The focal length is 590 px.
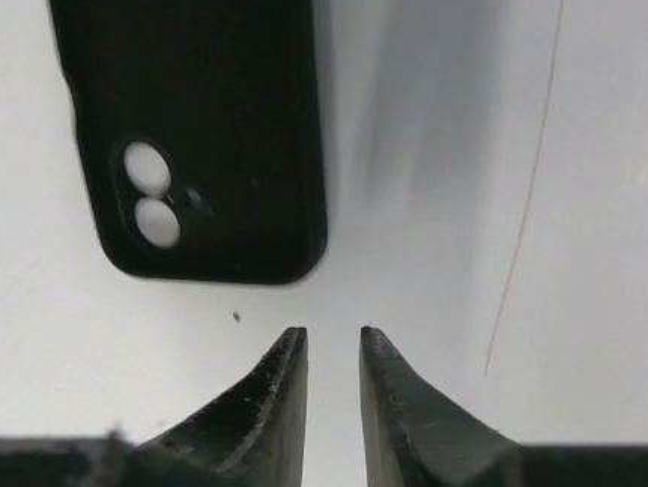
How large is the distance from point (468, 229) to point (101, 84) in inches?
4.68

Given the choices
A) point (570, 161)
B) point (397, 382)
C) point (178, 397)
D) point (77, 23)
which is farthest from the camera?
point (178, 397)

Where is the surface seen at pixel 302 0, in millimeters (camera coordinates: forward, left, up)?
(159, 6, 65)

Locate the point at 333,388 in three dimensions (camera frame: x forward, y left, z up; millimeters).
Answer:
(202, -3, -50)

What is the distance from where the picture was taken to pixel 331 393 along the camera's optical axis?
7.99 inches

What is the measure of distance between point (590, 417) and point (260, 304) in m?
0.111

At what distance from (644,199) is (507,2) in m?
0.062

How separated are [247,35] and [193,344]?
109 millimetres

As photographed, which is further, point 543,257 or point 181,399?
point 181,399

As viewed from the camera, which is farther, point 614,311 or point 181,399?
point 181,399

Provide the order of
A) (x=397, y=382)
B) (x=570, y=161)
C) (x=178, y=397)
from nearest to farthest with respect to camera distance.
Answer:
(x=397, y=382) → (x=570, y=161) → (x=178, y=397)

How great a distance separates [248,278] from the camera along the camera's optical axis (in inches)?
7.57

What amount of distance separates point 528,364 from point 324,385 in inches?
2.71

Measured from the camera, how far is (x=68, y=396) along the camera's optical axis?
242 millimetres

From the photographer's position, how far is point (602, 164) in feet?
0.502

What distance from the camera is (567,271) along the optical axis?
0.166m

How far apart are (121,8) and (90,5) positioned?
1.0 centimetres

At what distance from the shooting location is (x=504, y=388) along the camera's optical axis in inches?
7.24

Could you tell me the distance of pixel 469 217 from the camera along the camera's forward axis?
6.62 inches

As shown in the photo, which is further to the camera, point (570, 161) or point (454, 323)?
point (454, 323)

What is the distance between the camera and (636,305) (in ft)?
0.536

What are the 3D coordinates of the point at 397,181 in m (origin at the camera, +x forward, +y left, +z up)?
(0.171, -0.021, 0.018)

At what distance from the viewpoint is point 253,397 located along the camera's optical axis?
0.096 metres
